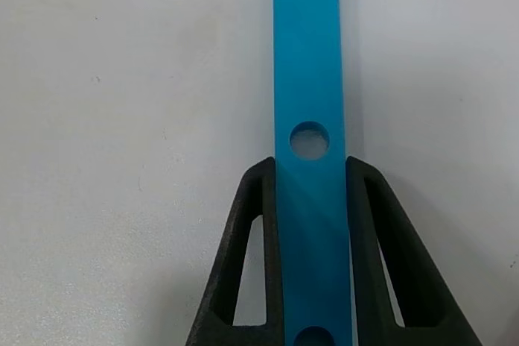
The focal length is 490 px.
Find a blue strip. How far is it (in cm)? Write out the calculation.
Location: (310, 74)
Opposite edges: (275, 162), (345, 159)
Apparent span = √((345 - 275)² + (162 - 159)²) = 70 px
Physical span ≈ 1.6 cm
Distance = focal length × physical span / apparent span = 490 × 1.6 / 70 = 11.2 cm
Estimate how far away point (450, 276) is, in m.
0.113
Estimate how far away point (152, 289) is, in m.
0.111
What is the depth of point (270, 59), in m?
0.119
